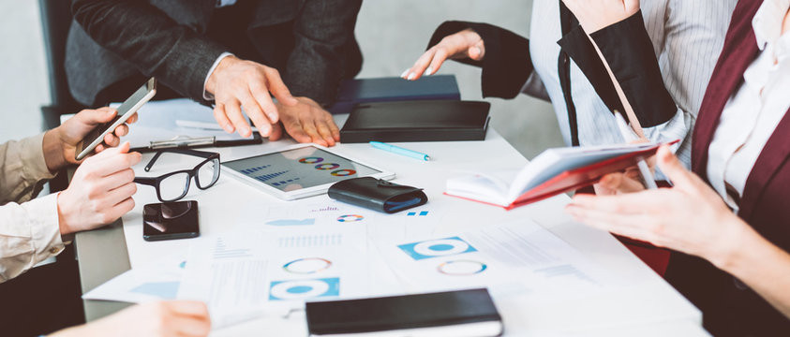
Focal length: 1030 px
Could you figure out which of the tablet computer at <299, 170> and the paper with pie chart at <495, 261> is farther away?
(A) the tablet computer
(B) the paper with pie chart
(A) the tablet computer

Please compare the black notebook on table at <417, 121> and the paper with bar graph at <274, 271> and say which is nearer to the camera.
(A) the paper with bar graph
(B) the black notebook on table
(A) the paper with bar graph

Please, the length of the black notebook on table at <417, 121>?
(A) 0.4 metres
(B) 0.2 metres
(B) 0.2 metres

